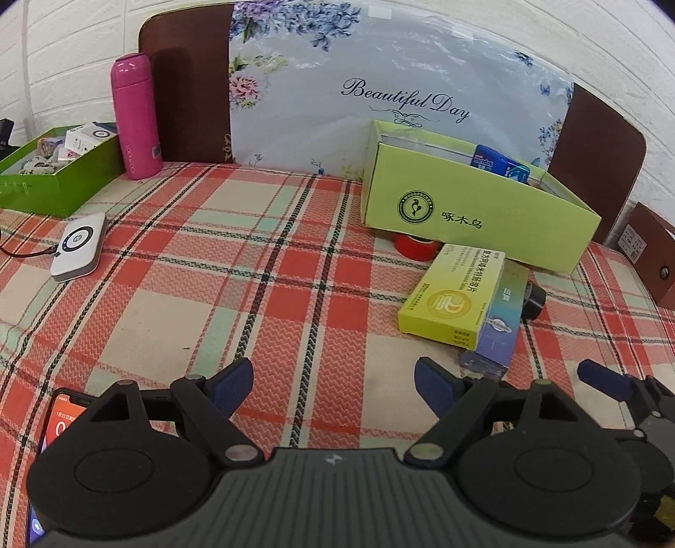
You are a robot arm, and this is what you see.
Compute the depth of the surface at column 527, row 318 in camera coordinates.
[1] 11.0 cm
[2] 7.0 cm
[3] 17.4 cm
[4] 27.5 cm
[4]

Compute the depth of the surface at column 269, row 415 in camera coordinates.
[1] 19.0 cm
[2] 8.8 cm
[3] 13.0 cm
[1]

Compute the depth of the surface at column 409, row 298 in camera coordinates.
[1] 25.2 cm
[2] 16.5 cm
[1]

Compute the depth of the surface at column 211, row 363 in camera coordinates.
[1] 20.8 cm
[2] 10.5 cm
[1]

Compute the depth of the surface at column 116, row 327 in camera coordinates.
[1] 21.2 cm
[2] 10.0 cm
[1]

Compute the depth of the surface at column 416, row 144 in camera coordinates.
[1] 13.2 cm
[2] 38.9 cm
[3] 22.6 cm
[2]

